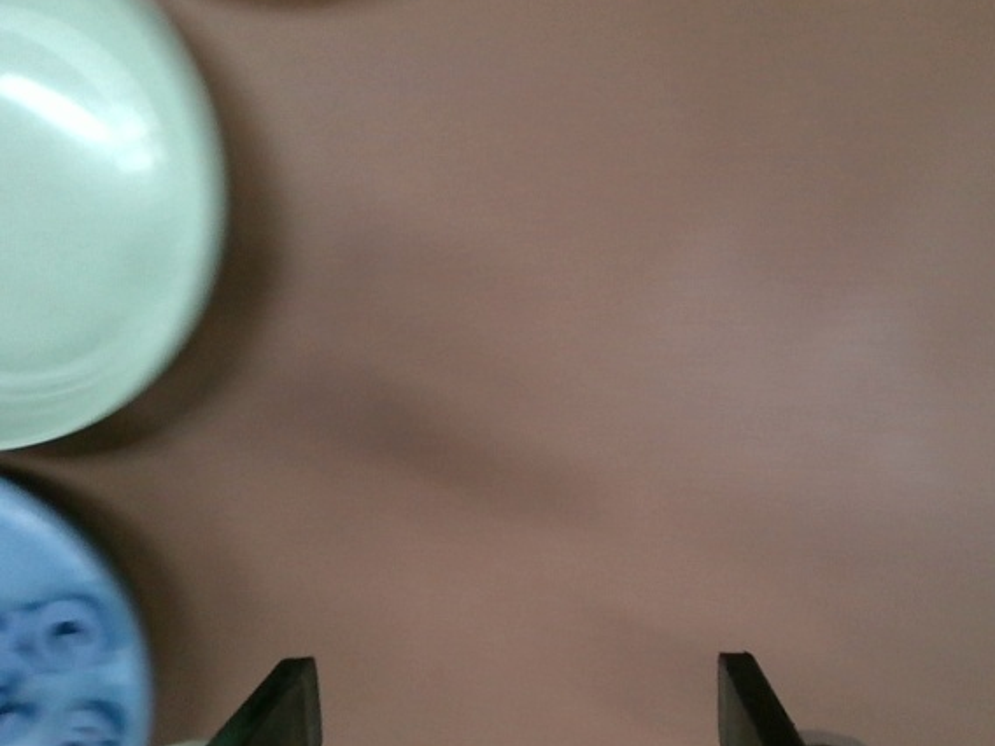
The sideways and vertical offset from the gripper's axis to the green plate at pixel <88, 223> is 17 centimetres to the left and 12 centimetres up.
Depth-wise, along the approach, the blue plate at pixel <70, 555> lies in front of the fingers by 11 centimetres.
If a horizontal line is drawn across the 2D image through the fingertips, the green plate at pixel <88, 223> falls above it.
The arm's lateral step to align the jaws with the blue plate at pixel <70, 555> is 19 centimetres to the left.
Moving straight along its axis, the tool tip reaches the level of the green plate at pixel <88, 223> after 11 centimetres.
